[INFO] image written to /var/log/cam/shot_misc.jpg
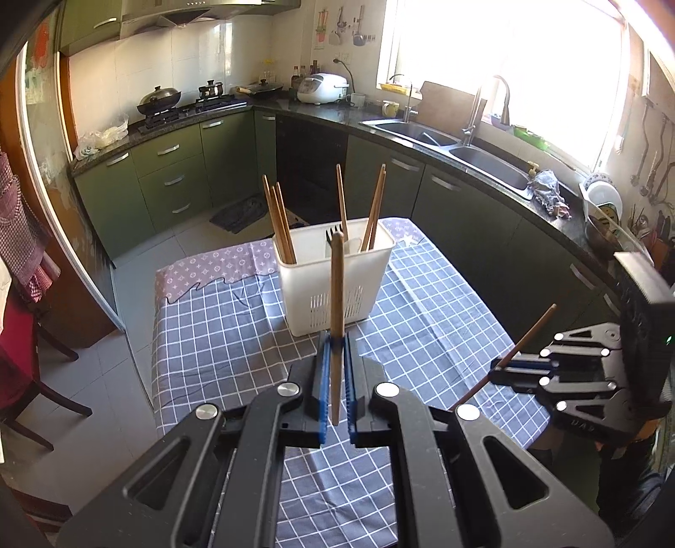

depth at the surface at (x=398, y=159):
937 millimeters
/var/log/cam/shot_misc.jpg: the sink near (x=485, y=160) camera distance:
993 millimeters
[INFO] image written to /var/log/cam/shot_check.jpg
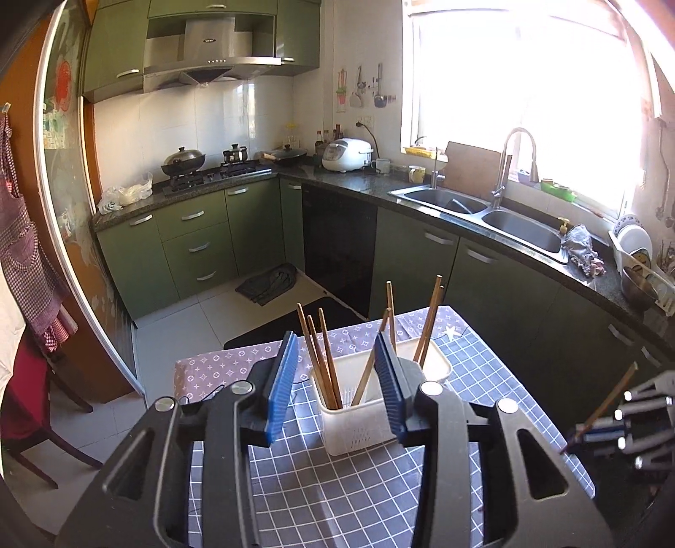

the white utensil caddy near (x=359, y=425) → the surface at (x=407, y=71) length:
1796 millimeters
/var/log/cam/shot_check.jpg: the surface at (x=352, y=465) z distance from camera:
286 millimeters
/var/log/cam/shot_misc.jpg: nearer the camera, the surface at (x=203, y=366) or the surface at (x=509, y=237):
the surface at (x=203, y=366)
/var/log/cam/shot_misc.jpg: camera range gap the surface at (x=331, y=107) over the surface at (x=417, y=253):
797 millimeters
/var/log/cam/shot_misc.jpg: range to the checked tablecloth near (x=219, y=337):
376 millimeters
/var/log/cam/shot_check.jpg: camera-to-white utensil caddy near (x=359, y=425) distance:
244 millimeters
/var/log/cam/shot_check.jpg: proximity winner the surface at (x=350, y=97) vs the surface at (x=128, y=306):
the surface at (x=128, y=306)
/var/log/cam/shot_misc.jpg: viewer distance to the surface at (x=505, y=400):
322 millimeters
